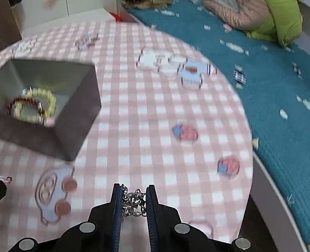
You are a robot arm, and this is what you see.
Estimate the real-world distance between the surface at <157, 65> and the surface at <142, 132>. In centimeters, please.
approx 13.6 cm
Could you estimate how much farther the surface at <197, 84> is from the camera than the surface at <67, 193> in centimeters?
Around 11.7 cm, I think.
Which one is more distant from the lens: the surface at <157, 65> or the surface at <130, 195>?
It would be the surface at <157, 65>.
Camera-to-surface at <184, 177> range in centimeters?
About 20.4 cm from the camera.
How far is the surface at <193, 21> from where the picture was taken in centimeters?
Close to 111.3 cm.
